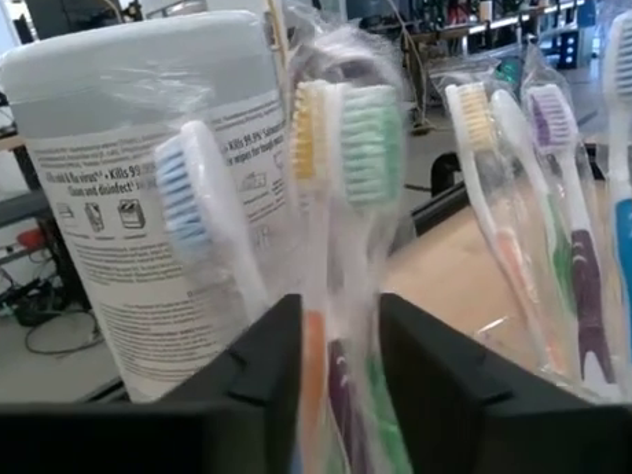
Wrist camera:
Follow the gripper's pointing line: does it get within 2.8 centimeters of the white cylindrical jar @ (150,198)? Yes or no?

No

